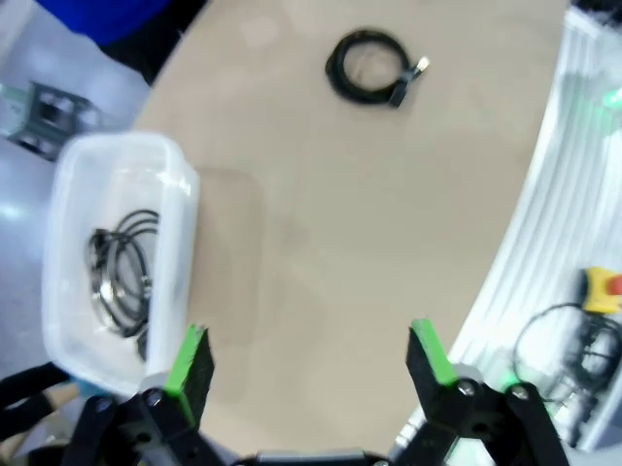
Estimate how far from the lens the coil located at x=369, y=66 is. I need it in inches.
18.6
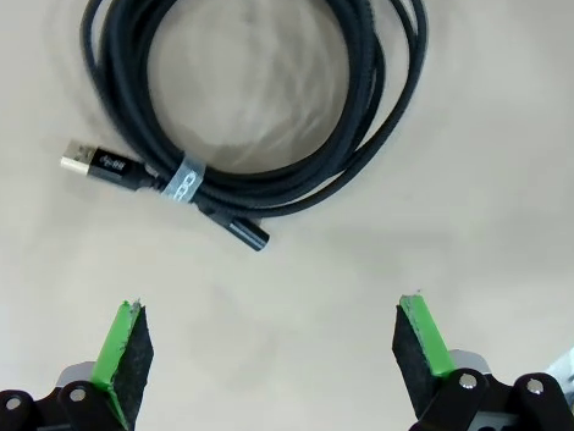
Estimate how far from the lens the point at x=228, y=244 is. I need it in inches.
8.4
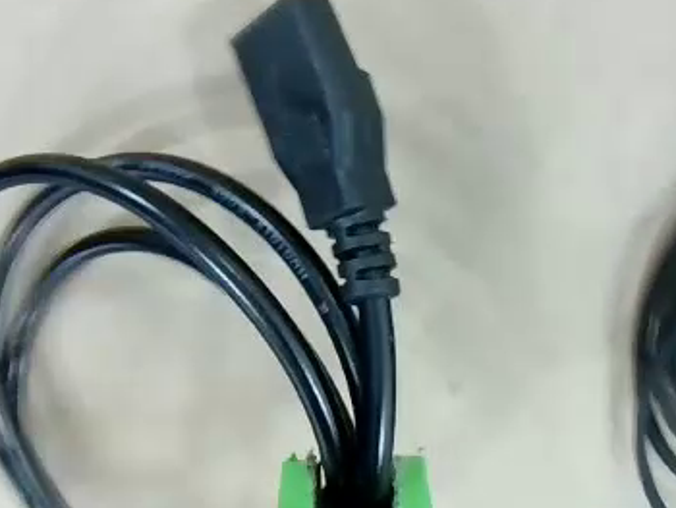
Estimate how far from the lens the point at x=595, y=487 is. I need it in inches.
8.4
